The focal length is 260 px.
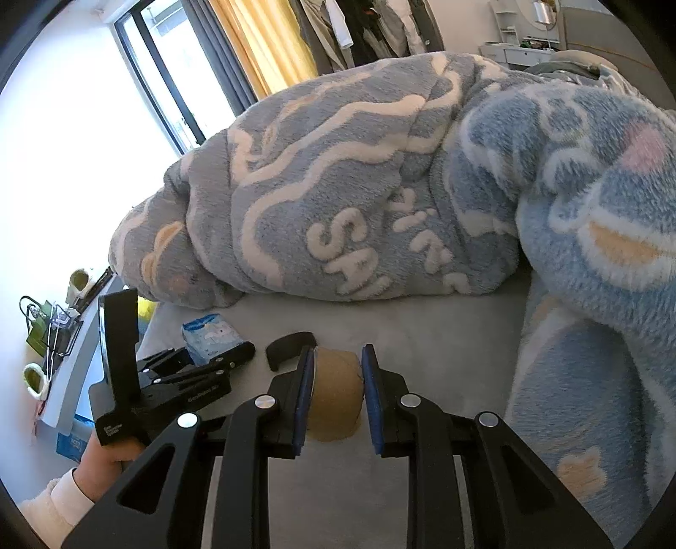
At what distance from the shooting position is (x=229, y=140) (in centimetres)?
24.8

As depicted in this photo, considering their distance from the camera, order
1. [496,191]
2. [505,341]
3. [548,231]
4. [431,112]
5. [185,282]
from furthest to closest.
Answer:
[185,282], [431,112], [505,341], [496,191], [548,231]

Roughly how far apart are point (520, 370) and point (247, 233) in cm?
24.7

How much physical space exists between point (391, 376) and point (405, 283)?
13.2 centimetres

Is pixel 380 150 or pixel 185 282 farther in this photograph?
pixel 185 282

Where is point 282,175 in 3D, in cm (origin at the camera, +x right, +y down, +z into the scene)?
(-5.1, -10.3, 22.4)

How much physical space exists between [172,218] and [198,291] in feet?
0.304

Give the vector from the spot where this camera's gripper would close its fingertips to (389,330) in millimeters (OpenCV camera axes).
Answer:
(44, 2, 88)

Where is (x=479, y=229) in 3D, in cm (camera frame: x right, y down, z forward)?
(10.7, -4.2, 17.2)

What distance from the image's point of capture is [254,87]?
1282mm

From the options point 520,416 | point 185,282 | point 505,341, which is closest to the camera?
point 520,416

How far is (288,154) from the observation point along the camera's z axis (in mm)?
227

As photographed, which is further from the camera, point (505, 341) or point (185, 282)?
point (185, 282)

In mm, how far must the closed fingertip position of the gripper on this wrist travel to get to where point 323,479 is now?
99

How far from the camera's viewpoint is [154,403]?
0.133 m

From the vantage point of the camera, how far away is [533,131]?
7.3 cm

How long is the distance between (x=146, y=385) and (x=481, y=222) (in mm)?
283

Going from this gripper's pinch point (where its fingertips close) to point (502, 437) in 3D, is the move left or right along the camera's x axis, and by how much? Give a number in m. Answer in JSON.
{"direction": "right", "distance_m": 0.046}

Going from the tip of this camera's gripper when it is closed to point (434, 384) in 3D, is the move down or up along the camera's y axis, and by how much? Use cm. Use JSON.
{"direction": "down", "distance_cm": 3.8}

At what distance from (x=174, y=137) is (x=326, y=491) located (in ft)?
8.194

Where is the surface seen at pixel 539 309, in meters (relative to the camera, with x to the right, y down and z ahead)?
(0.139, 0.017, 0.138)

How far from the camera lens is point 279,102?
9.65 inches

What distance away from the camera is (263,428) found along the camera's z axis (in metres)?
0.068

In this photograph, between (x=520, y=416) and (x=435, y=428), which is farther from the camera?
(x=520, y=416)

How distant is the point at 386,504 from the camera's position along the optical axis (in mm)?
119

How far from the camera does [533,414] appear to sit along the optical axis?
99 millimetres

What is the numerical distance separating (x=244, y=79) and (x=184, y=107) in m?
0.731
